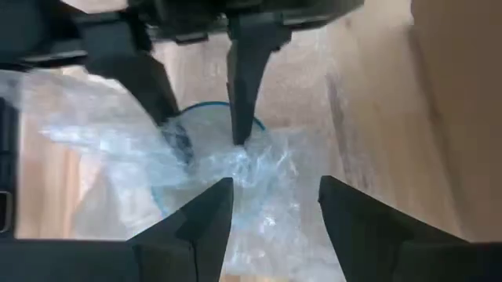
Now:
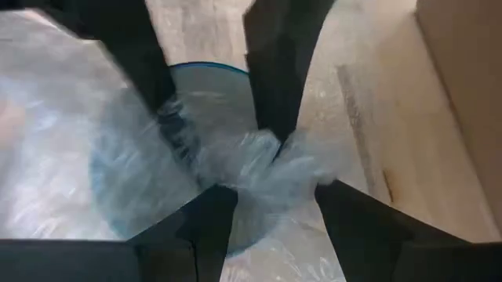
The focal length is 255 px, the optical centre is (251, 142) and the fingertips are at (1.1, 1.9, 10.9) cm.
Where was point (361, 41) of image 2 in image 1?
[347, 54]
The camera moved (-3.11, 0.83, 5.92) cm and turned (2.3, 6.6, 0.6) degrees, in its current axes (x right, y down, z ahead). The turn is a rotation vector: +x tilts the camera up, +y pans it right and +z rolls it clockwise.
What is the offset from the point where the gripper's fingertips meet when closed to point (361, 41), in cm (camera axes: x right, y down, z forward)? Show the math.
Same point in image 1: (347, 54)
Lens distortion: small
Corrected for the turn = (347, 54) rotated by (-2.3, -6.6, -0.6) degrees = (313, 67)
Parallax in x = 313 - 361 = -48 px
Pixels from centre = 313 - 251 = 62 px
Depth = (focal length * move right - pixels from centre * move ahead) / parallax = (255 * (-3.11) - 62 * 5.92) / (-48) = (-793.05 - 367.04) / (-48) = -1160.09 / (-48) = 24.2 cm
Right of the camera = (x - centre x) * depth / focal length = (361 - 251) * 24.2 / 255 = 10.4 cm
Down from the camera = (y - centre y) * depth / focal length = (41 - 142) * 24.2 / 255 = -9.6 cm
From the fingertips = (right, down, depth) - fingertips = (10.4, -9.6, 24.2) - (1.1, 1.9, 10.9) = (9.3, -11.5, 13.3) cm
Is that point where the fingertips would close? no
